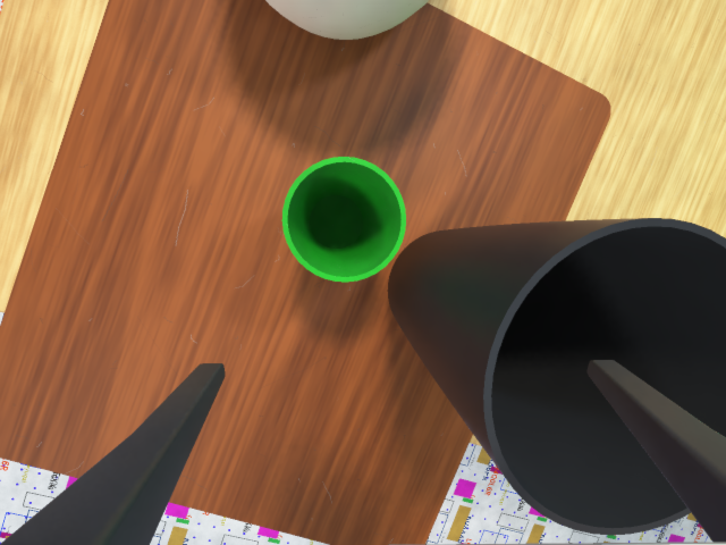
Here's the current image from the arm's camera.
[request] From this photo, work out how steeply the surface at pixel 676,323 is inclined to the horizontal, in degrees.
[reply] 89
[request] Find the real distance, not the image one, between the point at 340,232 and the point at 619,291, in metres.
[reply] 0.198
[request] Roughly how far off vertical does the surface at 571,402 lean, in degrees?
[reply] 1
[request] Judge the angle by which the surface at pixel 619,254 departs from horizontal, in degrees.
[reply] 89
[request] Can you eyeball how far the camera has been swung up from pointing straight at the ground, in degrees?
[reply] 10
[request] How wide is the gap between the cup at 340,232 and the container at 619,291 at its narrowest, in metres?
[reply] 0.020
